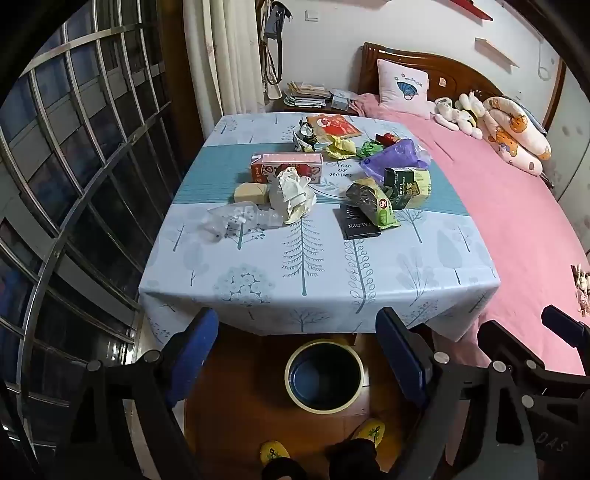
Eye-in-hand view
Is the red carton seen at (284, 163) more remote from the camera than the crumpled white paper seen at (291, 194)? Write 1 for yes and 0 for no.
1
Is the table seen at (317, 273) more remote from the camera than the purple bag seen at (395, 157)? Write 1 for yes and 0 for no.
0
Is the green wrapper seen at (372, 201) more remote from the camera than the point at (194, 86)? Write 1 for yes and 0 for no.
0
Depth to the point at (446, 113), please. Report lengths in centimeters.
111 centimeters
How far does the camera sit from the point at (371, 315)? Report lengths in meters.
0.35 meters
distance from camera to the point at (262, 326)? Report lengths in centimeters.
39 centimeters
